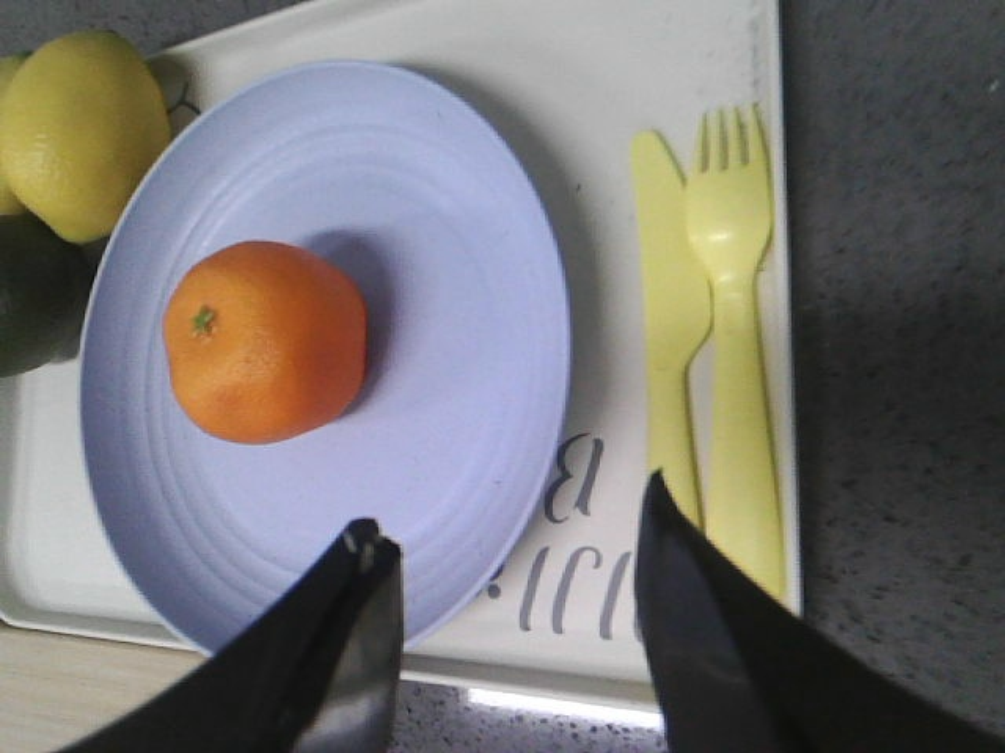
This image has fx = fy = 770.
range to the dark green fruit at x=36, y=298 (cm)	33
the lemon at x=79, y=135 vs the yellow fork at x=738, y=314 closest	yellow fork
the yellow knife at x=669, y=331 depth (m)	0.25
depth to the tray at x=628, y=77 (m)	0.27
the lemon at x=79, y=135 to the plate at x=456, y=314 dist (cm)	17
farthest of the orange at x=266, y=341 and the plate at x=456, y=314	plate
